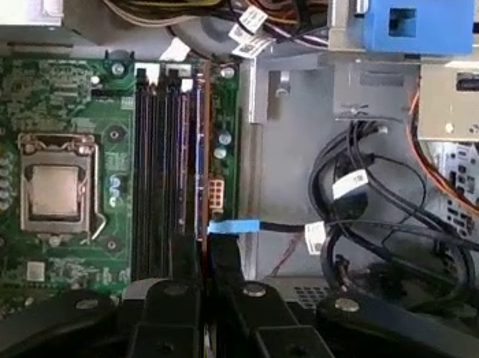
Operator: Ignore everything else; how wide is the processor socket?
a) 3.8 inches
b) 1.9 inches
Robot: b) 1.9 inches
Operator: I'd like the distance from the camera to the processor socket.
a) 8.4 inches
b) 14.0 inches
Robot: b) 14.0 inches
